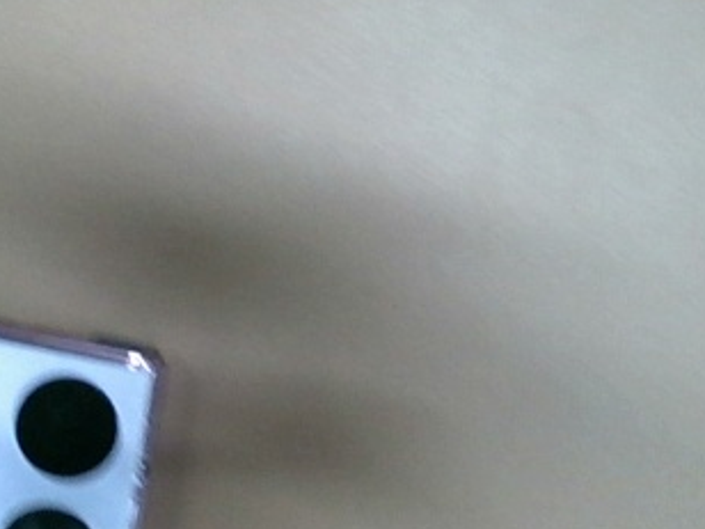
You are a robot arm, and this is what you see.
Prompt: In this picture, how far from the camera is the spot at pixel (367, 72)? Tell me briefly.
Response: Around 25 cm.

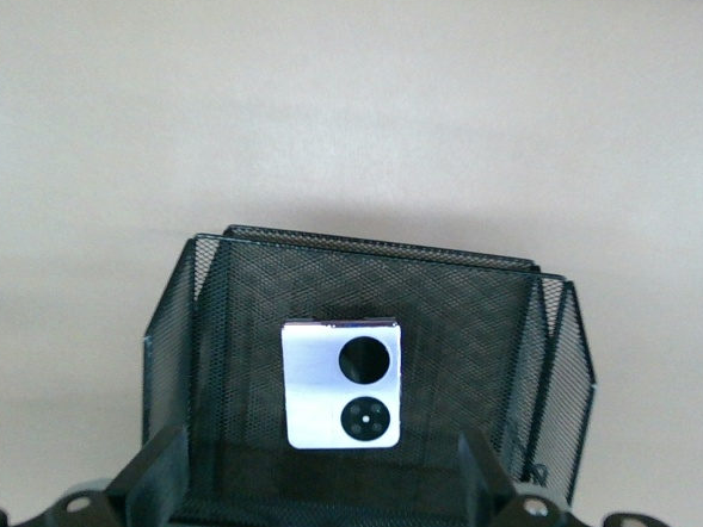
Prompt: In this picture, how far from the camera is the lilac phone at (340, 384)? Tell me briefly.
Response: Around 29 cm.

